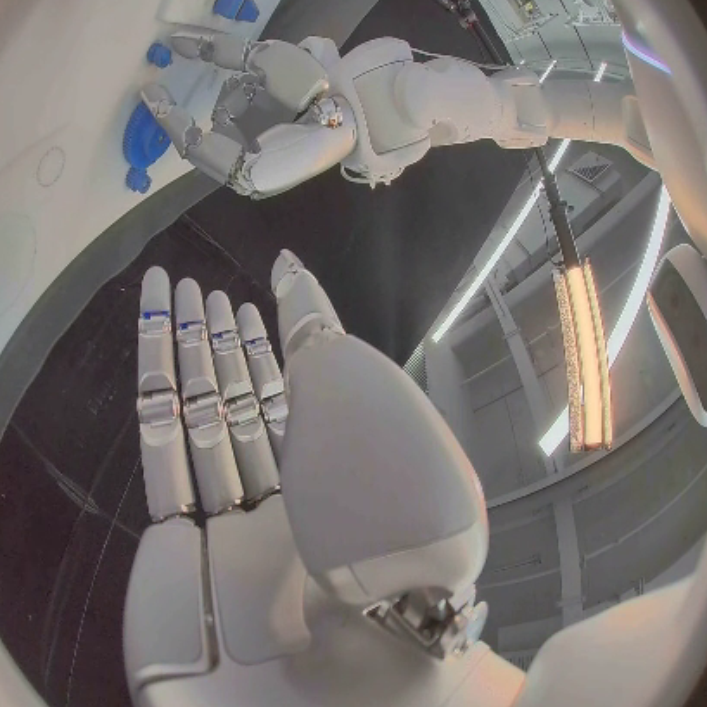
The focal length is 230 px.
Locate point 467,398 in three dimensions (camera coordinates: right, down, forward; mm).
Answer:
(1368, 427, 2616)

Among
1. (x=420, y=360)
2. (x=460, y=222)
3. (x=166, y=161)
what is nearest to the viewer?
(x=166, y=161)

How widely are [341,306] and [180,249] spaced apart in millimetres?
657

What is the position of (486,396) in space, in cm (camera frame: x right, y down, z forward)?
(158.0, 40.7, 252.6)

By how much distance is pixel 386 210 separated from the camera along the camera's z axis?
81.2cm

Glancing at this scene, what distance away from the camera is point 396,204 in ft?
2.660

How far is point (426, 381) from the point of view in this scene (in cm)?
186.6

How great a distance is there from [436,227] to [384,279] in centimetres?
28.2

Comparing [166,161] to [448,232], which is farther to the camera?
[448,232]

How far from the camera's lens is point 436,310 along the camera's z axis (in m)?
1.082

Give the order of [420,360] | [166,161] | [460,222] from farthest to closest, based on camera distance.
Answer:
[420,360], [460,222], [166,161]

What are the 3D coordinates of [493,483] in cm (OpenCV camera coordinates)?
(142.1, 102.7, 199.8)

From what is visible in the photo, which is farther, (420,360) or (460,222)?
(420,360)

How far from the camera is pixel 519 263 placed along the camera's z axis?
2.700 m

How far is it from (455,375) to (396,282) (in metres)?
1.902

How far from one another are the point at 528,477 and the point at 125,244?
2714mm

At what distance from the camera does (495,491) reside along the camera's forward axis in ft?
6.371

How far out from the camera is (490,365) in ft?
8.651

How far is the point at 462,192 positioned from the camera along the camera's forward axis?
2.719ft

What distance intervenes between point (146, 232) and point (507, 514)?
93.82 inches

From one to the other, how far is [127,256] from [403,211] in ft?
2.824

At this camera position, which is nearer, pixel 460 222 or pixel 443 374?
pixel 460 222

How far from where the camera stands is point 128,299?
513 mm
